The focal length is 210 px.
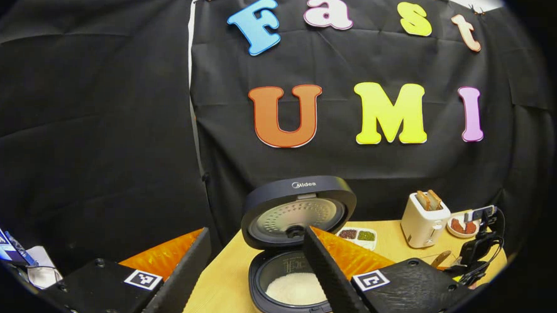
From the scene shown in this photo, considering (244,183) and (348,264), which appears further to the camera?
(244,183)

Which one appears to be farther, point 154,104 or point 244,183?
point 244,183

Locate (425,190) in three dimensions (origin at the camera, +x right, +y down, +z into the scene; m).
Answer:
(0.706, 0.194, 0.759)

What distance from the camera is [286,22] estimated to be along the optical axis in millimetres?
727

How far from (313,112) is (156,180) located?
0.723 m

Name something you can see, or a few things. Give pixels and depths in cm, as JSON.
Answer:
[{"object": "toaster", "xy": [425, 220], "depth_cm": 46.6}]

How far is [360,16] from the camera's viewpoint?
0.659m

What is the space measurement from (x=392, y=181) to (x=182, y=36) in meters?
1.230

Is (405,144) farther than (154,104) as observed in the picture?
Yes

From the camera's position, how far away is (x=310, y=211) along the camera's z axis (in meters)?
0.365

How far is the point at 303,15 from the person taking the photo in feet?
2.304

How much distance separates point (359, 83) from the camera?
75.5cm

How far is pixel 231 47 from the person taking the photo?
793 millimetres

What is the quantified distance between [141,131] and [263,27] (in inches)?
29.22

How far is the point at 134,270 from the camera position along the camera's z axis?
63 millimetres

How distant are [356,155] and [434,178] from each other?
444 millimetres

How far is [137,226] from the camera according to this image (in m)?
0.602

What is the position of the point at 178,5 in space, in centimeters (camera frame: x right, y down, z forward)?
(-47.8, -83.1, 61.6)
